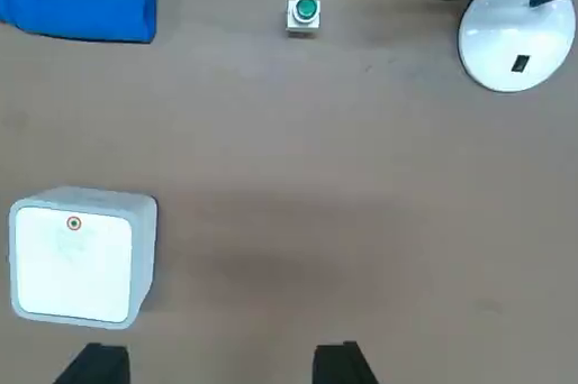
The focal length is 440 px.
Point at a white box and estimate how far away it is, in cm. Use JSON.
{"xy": [74, 261], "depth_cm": 50.2}
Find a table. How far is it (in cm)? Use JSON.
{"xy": [361, 210], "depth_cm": 60.4}
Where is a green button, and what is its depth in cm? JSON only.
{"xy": [305, 11], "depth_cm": 47.5}
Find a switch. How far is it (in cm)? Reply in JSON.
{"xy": [521, 63], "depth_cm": 52.5}
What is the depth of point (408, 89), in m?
0.564
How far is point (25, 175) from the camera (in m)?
0.597
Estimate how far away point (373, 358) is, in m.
0.662
